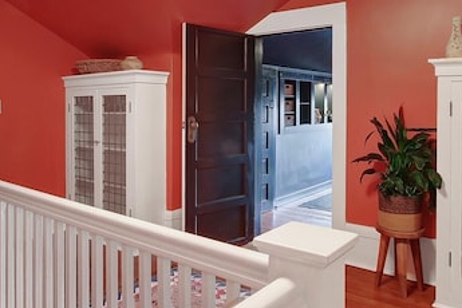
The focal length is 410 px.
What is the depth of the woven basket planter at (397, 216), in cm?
257.6
